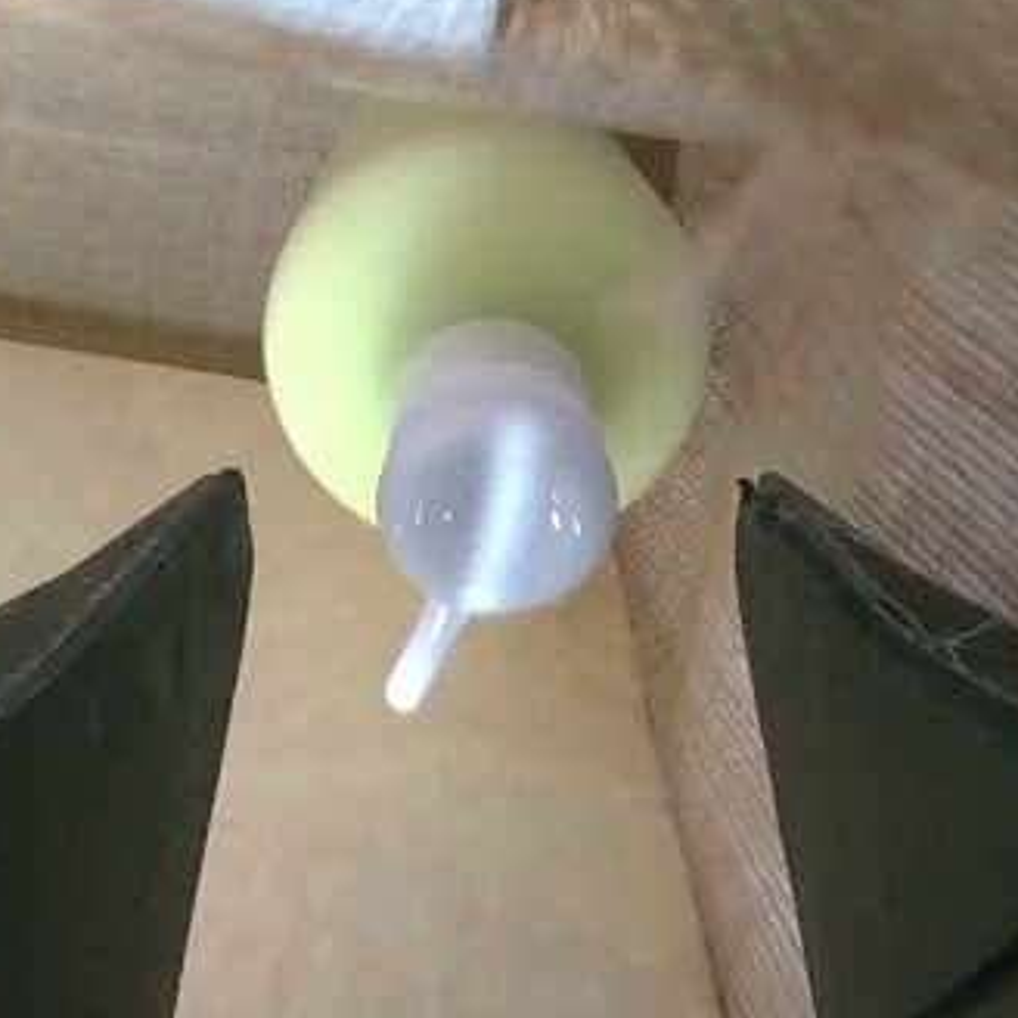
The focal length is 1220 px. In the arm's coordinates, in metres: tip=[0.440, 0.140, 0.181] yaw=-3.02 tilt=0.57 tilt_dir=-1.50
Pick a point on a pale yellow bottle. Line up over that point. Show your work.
Pale yellow bottle: at (522, 249)
Spot straight below the gripper: (490, 516)
Error right in the picture ≈ 0.005 m
Error up in the picture ≈ 0.029 m
Picture right, in the arm's axes = (cos(yaw), sin(yaw)) = (cos(-3.02), sin(-3.02)) = (-0.993, -0.121)
Picture up, in the arm's axes = (-sin(yaw), cos(yaw)) = (0.121, -0.993)
Move = error right × picture right + error up × picture up = 0.005 × (-0.993, -0.121) + 0.029 × (0.121, -0.993) = (-0.001, -0.029) m
Target = tip + move = (0.440, 0.140) + (-0.001, -0.029) = (0.439, 0.111) m
Length of the move = √((-0.001)² + (-0.029)²) = 0.029 m
Lined up already (within 0.02 m)? 0.029 ≥ 0.02, so no
